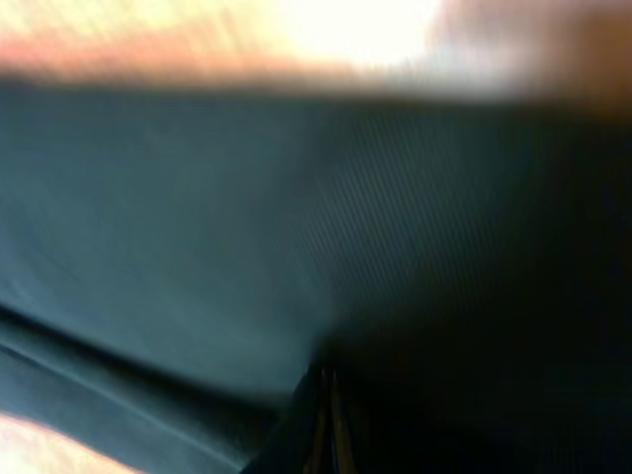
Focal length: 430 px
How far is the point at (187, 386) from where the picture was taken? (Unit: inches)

approx. 5.8 in

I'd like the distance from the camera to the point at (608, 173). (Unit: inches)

approx. 2.9 in

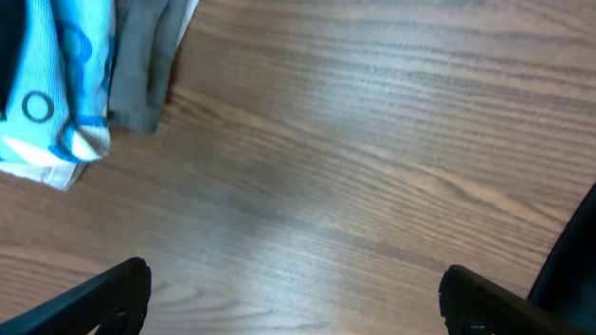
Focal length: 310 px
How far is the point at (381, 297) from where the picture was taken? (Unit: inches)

approx. 10.5 in

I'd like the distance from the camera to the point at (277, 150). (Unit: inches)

approx. 9.1 in

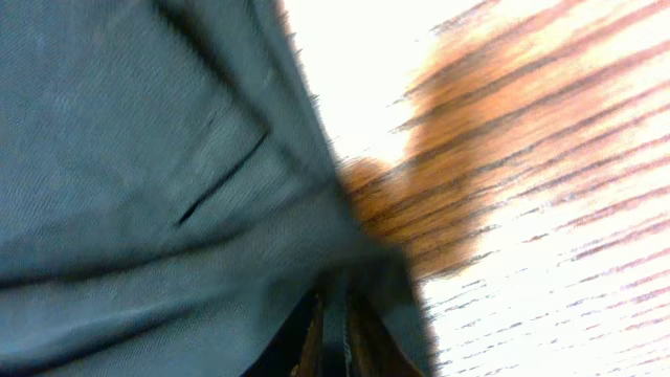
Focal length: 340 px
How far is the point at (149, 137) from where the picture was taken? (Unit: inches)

approx. 4.0 in

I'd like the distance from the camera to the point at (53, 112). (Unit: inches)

approx. 4.2 in

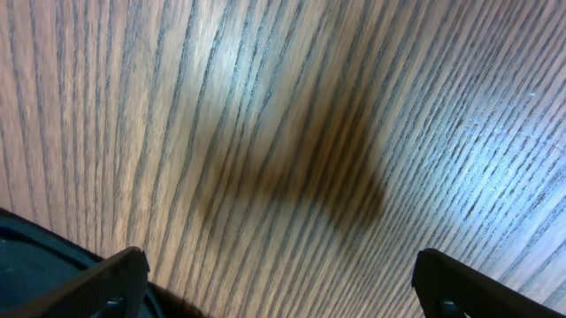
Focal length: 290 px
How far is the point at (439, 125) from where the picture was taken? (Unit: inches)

approx. 4.0 in

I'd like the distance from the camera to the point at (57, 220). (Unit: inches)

approx. 5.7 in

